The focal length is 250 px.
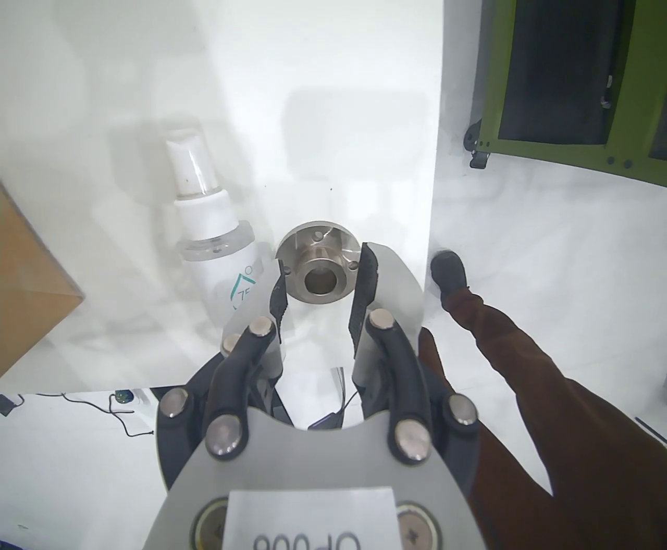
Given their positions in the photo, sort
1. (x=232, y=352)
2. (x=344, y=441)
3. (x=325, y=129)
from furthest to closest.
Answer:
(x=325, y=129) > (x=232, y=352) > (x=344, y=441)

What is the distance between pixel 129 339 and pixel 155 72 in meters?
0.179

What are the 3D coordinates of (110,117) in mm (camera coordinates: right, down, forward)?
(-104, -72, 114)

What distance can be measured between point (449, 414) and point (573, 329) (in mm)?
1553

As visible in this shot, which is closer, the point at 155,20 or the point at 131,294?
the point at 155,20

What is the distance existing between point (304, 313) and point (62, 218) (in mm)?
158

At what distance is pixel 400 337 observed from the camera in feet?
0.265

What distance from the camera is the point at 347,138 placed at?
124 millimetres

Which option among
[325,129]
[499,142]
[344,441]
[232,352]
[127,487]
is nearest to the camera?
[344,441]

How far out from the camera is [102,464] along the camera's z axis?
4.494 ft

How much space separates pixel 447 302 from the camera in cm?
87.2

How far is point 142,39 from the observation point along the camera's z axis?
99 mm

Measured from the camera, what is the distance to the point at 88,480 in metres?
1.444

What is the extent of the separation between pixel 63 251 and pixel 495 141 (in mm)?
723

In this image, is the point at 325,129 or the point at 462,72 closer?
the point at 325,129

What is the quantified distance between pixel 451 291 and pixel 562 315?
0.652m

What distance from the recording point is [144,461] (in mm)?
1372

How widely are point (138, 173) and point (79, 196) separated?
40 millimetres

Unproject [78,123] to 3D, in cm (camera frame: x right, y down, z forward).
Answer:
(-12.2, -7.0, 11.4)

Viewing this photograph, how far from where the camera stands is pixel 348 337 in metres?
0.195

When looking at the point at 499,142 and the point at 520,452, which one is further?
the point at 520,452

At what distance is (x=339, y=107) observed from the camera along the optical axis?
117 millimetres

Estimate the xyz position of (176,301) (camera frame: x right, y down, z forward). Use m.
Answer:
(-0.102, 0.025, 0.170)
